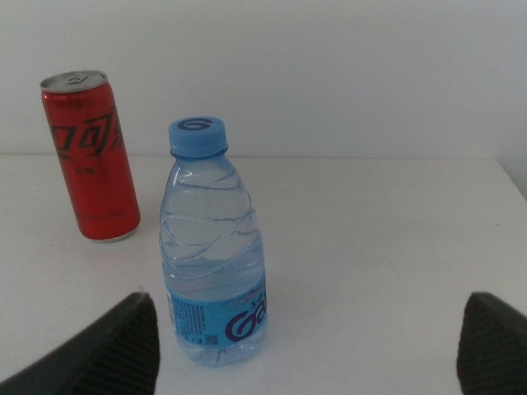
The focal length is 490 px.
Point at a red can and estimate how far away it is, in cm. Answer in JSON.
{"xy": [77, 91], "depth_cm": 40.1}
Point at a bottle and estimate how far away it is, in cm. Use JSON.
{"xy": [211, 236], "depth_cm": 28.4}
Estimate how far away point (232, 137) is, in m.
0.644
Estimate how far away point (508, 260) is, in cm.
44.0
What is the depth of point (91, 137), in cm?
42.5
